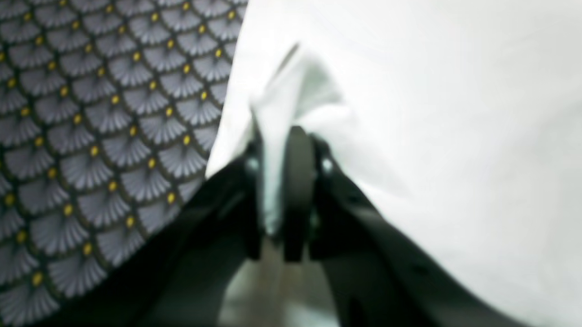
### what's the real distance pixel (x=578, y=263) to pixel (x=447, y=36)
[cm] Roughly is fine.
20 cm

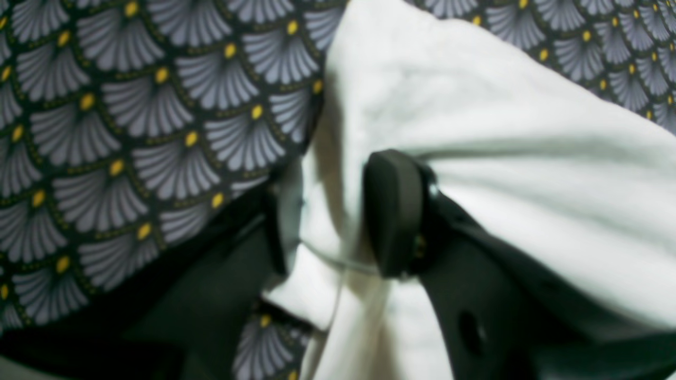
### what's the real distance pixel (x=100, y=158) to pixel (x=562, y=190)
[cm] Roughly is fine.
19 cm

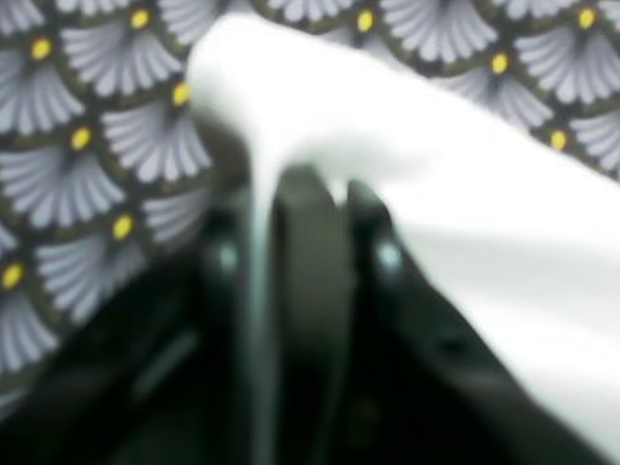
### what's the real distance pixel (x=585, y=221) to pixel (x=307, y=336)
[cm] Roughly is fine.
10 cm

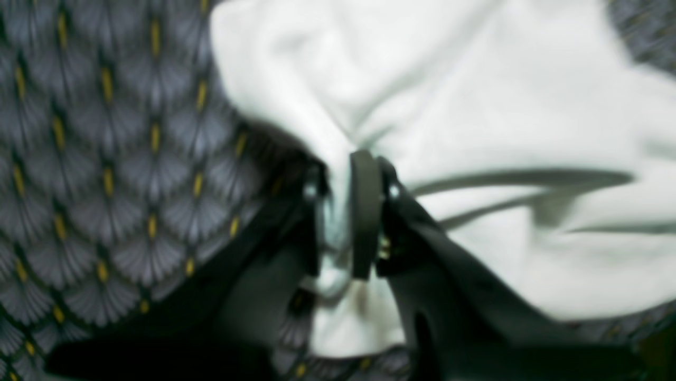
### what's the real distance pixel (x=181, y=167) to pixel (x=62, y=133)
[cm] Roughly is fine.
5 cm

